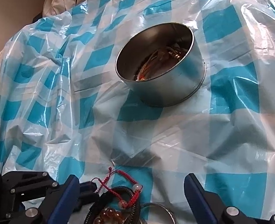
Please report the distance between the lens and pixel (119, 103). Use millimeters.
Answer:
Pixel (119, 103) is at a depth of 236 millimeters.
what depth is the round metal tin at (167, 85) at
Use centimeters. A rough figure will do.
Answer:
The camera sees the round metal tin at (167, 85) at a depth of 17 centimeters.
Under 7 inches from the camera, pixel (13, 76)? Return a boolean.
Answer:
false
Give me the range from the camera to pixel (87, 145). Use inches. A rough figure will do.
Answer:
The range from the camera to pixel (87, 145) is 10 inches.
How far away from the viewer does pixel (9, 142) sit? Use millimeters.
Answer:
Looking through the camera, pixel (9, 142) is about 327 millimeters away.
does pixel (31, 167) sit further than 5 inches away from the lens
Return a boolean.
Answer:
true
